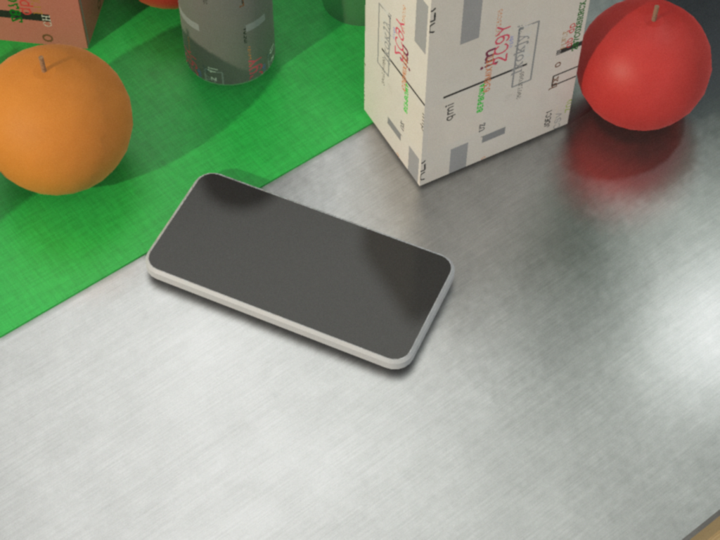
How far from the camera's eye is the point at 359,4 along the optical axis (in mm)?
873

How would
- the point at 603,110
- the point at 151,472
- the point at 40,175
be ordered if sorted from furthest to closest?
the point at 603,110 > the point at 40,175 > the point at 151,472

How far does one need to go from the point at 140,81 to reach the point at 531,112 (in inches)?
9.01

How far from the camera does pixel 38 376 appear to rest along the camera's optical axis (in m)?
0.746

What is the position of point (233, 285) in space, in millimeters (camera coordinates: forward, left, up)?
(768, 66, -8)

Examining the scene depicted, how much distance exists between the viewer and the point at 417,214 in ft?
2.652

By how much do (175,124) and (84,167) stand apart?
8.6 cm

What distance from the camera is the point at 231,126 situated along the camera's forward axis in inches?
33.19

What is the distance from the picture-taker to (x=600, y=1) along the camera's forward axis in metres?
0.906

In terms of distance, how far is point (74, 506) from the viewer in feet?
2.310

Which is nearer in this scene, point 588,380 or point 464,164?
point 588,380

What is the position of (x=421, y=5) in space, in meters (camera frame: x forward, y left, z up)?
(0.716, -0.030, 0.128)

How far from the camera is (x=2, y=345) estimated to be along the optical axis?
2.483 feet

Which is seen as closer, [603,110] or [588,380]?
[588,380]

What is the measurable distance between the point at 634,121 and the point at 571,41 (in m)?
0.062

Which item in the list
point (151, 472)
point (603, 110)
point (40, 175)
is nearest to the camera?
point (151, 472)

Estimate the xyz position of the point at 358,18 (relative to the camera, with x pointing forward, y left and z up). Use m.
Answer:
(0.884, 0.001, 0.151)

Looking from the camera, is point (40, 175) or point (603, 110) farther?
point (603, 110)

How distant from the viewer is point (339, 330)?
2.467 ft

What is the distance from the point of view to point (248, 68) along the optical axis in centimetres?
84.8

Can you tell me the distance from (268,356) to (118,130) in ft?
0.476

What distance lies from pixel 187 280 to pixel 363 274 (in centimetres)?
9.2

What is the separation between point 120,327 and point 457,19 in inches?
9.19
